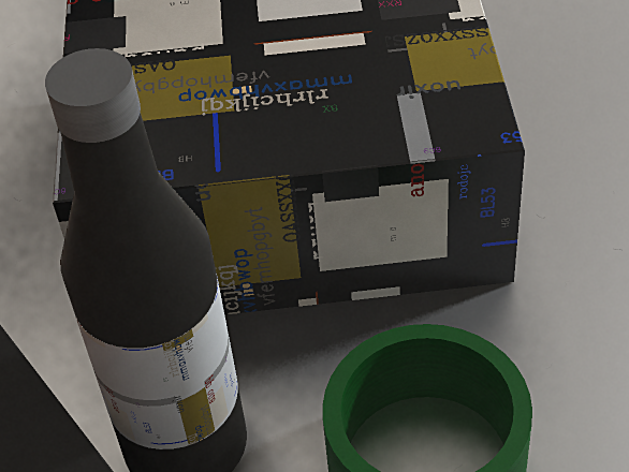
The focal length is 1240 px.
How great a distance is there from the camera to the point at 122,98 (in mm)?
424

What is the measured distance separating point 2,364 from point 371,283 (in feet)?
0.63

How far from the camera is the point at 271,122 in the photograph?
1.974 feet

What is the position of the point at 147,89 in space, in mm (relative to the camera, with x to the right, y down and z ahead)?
(-84, -73, 624)

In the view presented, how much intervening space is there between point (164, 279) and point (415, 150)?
0.16m

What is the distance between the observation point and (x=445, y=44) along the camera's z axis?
0.63 meters

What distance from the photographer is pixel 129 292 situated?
1.553 ft

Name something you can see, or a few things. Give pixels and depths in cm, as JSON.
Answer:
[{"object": "bottle", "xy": [143, 286], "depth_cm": 47.3}, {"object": "box", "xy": [318, 112], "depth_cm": 60.4}]

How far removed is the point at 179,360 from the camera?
508 millimetres

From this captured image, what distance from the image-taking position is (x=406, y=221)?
0.61 m

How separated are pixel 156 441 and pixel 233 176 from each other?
0.414 ft

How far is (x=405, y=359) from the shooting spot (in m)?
0.58

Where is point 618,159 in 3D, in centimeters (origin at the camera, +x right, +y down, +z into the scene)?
(17.4, -4.4, 70.6)

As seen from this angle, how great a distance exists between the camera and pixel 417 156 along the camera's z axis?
58.0 cm
